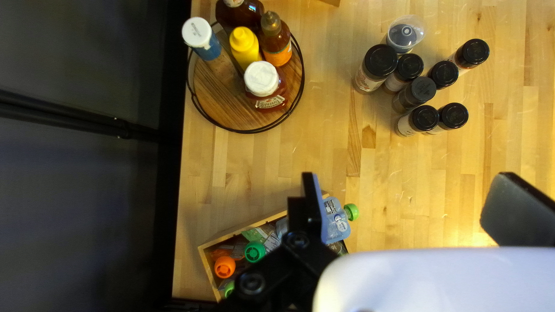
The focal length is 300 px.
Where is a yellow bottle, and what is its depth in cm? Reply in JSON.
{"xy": [243, 40], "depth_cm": 48.0}
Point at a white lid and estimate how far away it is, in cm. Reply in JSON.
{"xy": [261, 73], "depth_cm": 47.2}
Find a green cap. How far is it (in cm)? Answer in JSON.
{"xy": [255, 250], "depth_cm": 47.8}
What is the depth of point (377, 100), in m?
0.63
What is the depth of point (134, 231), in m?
0.77
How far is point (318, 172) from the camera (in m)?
0.64
